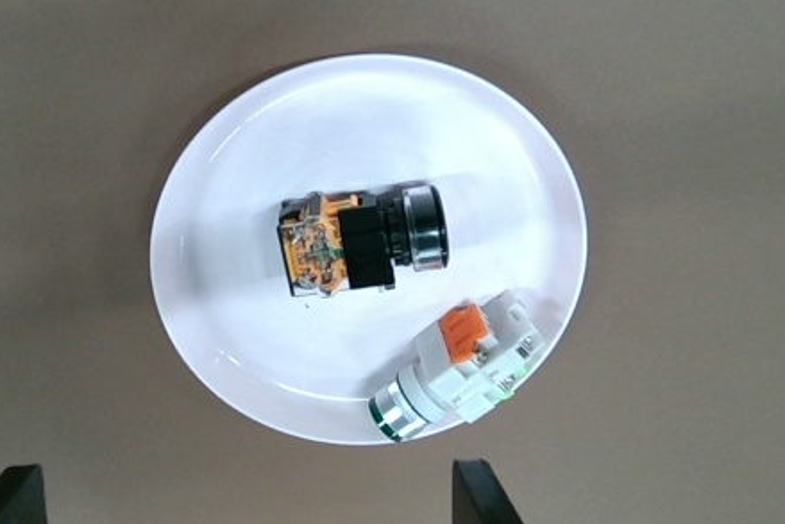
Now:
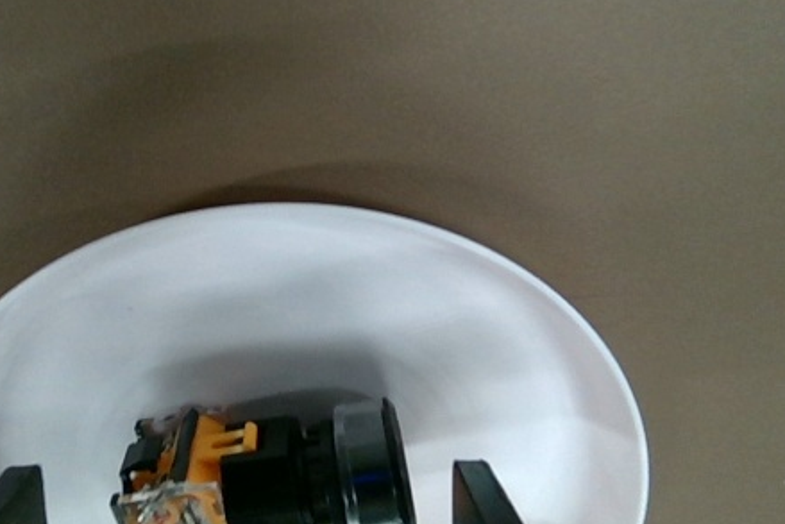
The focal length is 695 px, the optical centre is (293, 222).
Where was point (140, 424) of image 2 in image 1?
[284, 202]
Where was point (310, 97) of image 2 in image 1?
[397, 3]
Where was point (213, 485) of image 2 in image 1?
[335, 219]
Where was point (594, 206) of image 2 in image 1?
[558, 74]
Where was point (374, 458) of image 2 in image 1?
[428, 213]
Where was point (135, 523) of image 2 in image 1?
[288, 241]
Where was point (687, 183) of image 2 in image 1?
[613, 62]
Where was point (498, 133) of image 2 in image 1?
[502, 27]
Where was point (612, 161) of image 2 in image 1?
[569, 47]
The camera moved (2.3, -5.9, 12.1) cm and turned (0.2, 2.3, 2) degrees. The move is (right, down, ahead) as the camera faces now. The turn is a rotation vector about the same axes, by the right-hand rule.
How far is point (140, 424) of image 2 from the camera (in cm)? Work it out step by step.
Match in image 1: (284, 202)
Lens distortion: small
With the camera's turn undone = (284, 202) rotated by (-0.2, -2.3, -2) degrees = (255, 205)
Parallax in y = 205 - 424 = -219 px
Pixels from centre = 205 - 222 = -17 px
Depth = (focal length · move down - pixels from centre · move ahead) / parallax = (695 · (-5.9) - (-17) · 12.1) / (-219) = (-4100.5 - (-205.7)) / (-219) = -3894.8 / (-219) = 17.8 cm
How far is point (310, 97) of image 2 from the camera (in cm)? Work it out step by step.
Match in image 1: (397, 3)
Lens distortion: small
With the camera's turn undone = (397, 3) rotated by (-0.2, -2.3, -2) degrees = (361, 4)
Parallax in y = 4 - 97 = -93 px
Pixels from centre = 4 - 222 = -218 px
Depth = (focal length · move down - pixels from centre · move ahead) / parallax = (695 · (-5.9) - (-218) · 12.1) / (-93) = (-4100.5 - (-2637.8)) / (-93) = -1462.7 / (-93) = 15.7 cm
